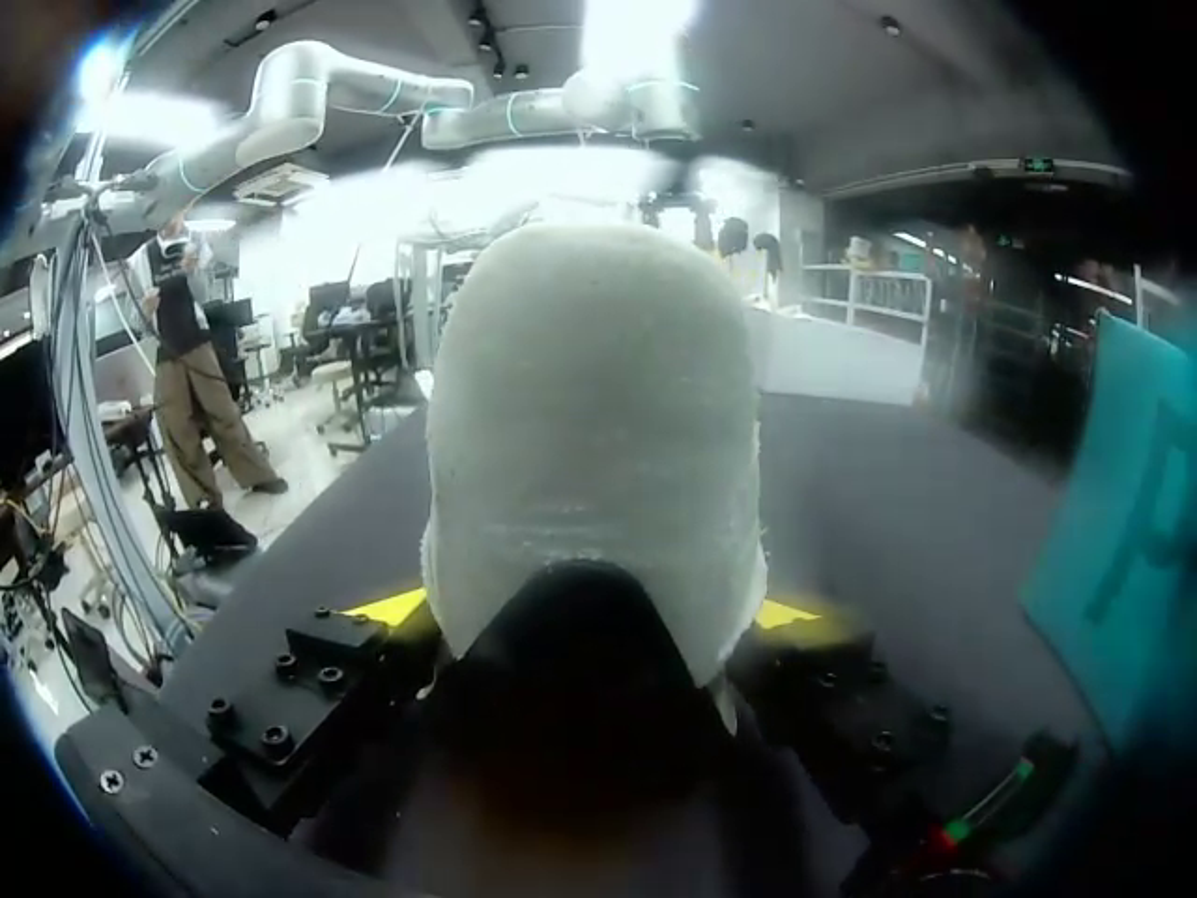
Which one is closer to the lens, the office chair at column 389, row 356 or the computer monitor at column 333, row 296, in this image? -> the office chair
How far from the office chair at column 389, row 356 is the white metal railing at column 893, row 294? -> 166.2in
